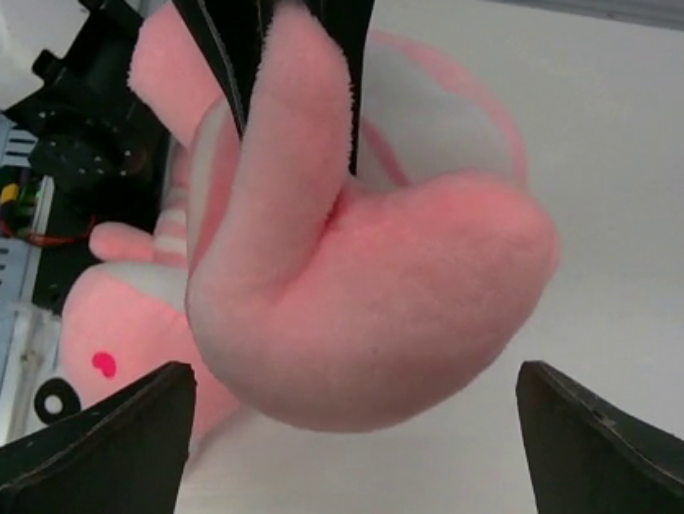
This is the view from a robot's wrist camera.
- Need depth of point <251, 74> from the camera. Answer in millimeters. A rough figure will do. Spell it out.
- one hundred twenty-four millimetres
- Quick one: how much further out is point <162, 275> than point <319, 351>, in millimeters? A rough figure will do. Spell it out.
- two hundred forty-eight millimetres
- Need depth of point <673, 414> from the camera. Answer in millimeters. A rough figure will do. Spell it out.
- four hundred fifty-six millimetres
- Which is the far one, point <105, 67> or point <509, 432>?
- point <509, 432>
- Depth reading at point <527, 491>, in millimeters? A rough figure will do. Spell it out.
- four hundred twenty millimetres
- Judging from the image, how far is point <105, 67> from point <162, 275>, in millimeters? A rough figure will do. Spell it out.
- one hundred fourteen millimetres
